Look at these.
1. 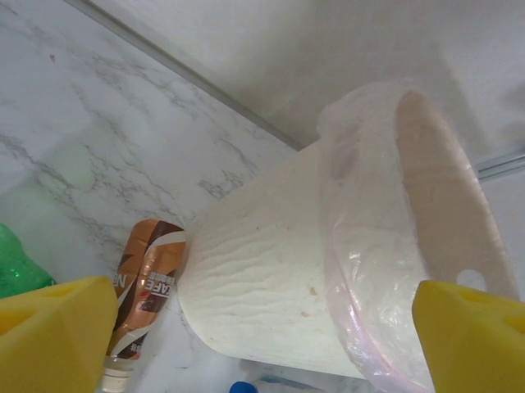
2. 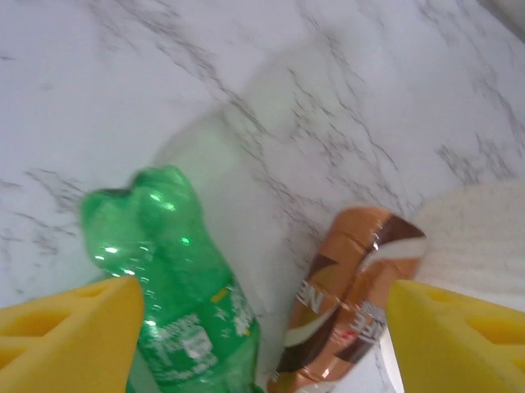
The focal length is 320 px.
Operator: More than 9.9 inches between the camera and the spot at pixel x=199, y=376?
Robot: no
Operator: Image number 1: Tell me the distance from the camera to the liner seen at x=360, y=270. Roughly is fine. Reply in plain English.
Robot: From the lens, the liner seen at x=360, y=270 is about 8 inches away.
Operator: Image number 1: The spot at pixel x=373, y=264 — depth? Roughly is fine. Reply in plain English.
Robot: Looking through the camera, the spot at pixel x=373, y=264 is about 8 inches away.
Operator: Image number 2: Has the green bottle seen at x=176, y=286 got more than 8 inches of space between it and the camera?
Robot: no
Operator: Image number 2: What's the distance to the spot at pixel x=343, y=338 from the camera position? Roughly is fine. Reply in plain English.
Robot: In camera coordinates, the spot at pixel x=343, y=338 has a depth of 7 inches.
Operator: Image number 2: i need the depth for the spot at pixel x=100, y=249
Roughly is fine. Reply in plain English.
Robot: By my estimate, the spot at pixel x=100, y=249 is 6 inches from the camera.
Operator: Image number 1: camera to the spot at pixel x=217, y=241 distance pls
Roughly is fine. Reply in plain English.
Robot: Looking through the camera, the spot at pixel x=217, y=241 is about 13 inches away.
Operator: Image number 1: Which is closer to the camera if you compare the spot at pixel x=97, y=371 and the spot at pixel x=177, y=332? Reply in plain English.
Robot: Looking at the spot at pixel x=97, y=371 and the spot at pixel x=177, y=332, what sits nearer the lens is the spot at pixel x=97, y=371.
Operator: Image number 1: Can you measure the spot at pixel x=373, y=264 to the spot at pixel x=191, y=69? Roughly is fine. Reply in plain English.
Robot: A straight line from the spot at pixel x=373, y=264 to the spot at pixel x=191, y=69 would be 18 inches long.
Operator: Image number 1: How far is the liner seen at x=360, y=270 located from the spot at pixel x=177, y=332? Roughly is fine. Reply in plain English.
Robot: The straight-line distance between the liner seen at x=360, y=270 and the spot at pixel x=177, y=332 is 10 inches.
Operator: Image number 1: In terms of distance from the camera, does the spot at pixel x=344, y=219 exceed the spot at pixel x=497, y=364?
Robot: yes
